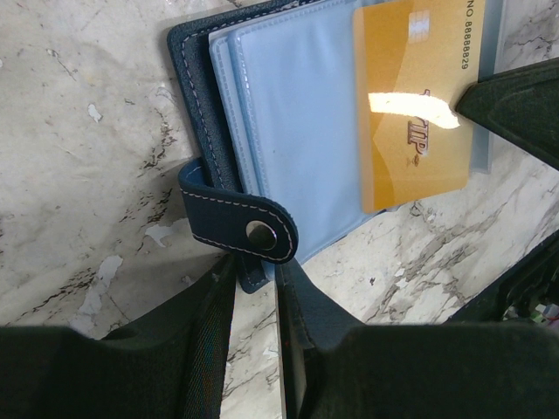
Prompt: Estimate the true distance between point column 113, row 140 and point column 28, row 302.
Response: about 5.5 cm

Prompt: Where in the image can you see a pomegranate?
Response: I can't see the pomegranate here.

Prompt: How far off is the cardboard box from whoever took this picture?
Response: I'd need a view that shows the cardboard box, and this one doesn't.

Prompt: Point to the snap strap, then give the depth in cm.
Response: column 236, row 218, 10.8 cm

